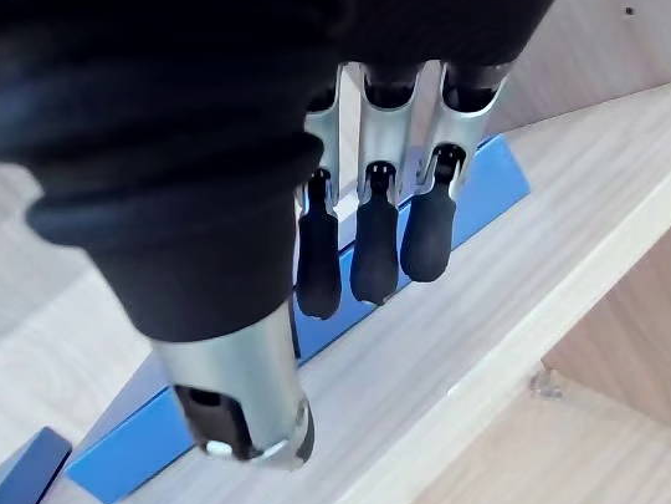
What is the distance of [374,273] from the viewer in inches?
4.96

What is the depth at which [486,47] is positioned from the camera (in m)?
0.079

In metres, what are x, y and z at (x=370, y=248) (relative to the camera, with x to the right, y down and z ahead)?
(0.012, -0.001, 0.127)

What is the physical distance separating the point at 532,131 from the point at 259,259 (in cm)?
29.3

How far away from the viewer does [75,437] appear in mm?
408

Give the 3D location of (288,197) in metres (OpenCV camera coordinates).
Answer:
(-0.008, -0.009, 0.061)

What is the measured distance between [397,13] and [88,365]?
47.8 centimetres

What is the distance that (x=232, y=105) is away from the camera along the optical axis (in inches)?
1.86

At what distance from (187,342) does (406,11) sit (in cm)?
6.9

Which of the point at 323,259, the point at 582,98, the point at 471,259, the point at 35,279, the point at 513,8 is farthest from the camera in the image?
the point at 35,279

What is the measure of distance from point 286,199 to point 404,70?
0.062 meters

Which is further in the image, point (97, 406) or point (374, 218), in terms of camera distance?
point (97, 406)

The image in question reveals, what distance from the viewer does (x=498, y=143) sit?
0.222 m

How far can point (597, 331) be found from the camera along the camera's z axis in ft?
1.136

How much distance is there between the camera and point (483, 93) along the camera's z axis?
10.6cm

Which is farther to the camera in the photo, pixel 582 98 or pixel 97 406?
pixel 97 406

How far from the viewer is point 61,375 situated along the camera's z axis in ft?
1.309
